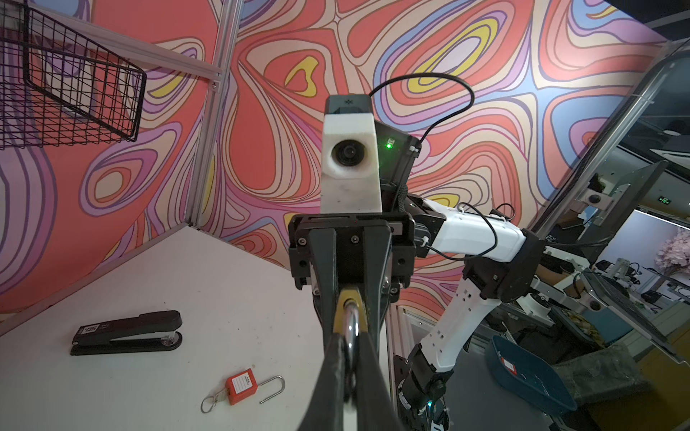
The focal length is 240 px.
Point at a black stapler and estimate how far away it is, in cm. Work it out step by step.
Location: (147, 333)
Endpoints: (125, 318), (126, 352)
Span in the image = sqrt((126 - 125)**2 + (352 - 318)**2) = 34 px
True span ~ 6.1 cm
Depth = focal length * true span / span in the image = 240 * 6.1 / 34 = 43.1 cm
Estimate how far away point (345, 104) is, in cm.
15.1
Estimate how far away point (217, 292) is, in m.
0.618
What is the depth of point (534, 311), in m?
1.217
